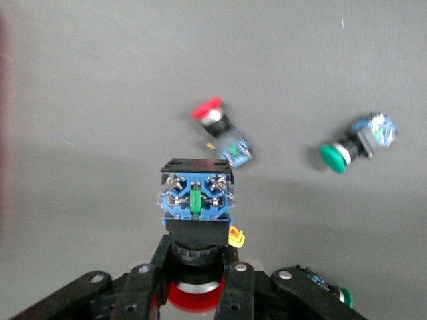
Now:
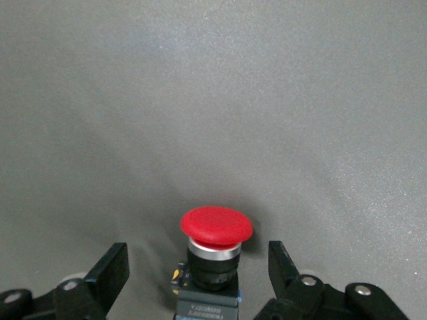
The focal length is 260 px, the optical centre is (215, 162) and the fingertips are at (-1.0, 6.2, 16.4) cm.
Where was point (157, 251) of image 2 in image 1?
[198, 146]
